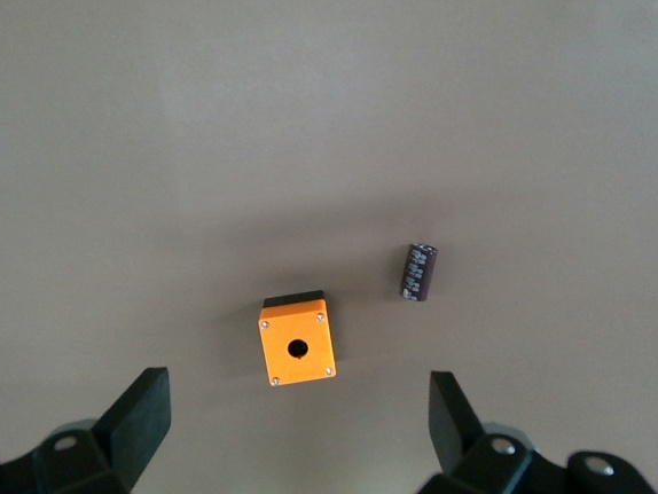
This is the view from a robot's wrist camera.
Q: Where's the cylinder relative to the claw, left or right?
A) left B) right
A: B
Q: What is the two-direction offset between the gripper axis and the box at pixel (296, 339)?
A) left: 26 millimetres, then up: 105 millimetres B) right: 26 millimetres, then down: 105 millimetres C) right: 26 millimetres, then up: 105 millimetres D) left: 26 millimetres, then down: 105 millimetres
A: D
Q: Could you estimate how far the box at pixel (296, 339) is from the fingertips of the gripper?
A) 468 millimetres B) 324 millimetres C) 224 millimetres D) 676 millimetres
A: B
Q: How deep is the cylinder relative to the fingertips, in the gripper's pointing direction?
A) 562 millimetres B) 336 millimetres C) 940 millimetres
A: B
